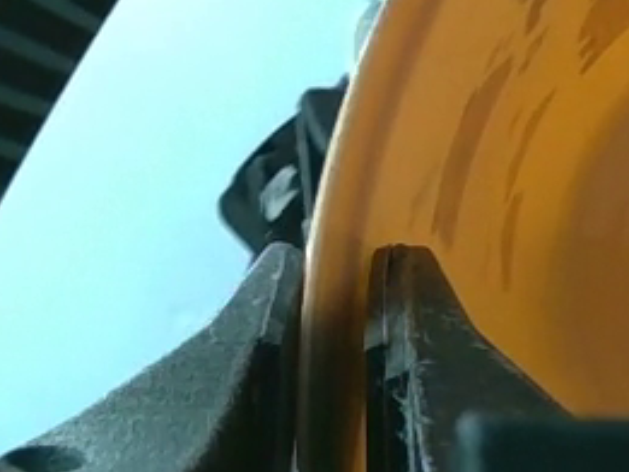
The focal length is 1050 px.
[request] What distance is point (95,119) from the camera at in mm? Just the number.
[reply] 1063
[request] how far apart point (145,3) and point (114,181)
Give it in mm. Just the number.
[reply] 185
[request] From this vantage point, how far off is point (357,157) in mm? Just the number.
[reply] 127
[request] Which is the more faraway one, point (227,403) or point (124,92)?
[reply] point (124,92)
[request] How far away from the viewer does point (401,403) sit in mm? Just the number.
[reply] 92
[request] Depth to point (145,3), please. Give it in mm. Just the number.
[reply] 1062
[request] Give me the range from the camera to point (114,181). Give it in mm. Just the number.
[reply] 1043
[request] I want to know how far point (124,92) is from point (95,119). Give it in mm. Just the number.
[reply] 40
